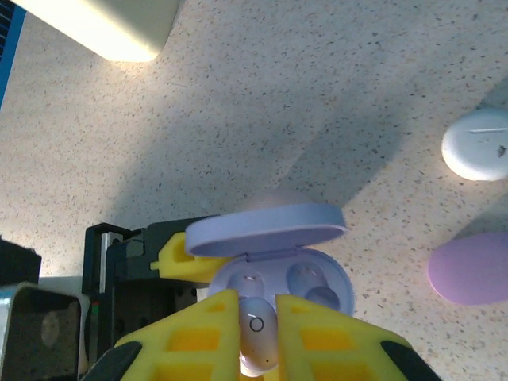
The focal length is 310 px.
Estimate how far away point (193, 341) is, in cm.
7.2
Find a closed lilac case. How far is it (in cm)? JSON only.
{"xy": [470, 270], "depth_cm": 18.8}
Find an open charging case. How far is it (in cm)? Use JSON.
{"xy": [279, 278], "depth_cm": 12.4}
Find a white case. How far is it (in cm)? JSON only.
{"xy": [476, 143], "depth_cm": 20.3}
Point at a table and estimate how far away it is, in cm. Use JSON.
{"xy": [317, 95], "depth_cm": 28.0}
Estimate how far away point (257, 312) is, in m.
0.092
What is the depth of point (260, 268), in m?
0.126
